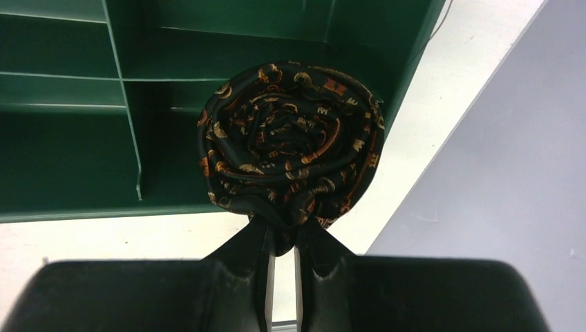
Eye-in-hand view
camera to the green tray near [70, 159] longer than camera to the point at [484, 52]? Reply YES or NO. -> NO.
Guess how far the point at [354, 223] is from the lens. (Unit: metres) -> Approximately 0.343 m.
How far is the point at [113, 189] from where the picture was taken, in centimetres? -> Approximately 16.4 cm.
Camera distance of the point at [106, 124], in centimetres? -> Approximately 19.4 cm.
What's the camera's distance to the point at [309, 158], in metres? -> Approximately 0.122 m.
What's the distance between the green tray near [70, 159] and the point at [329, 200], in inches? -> Approximately 6.2 in.
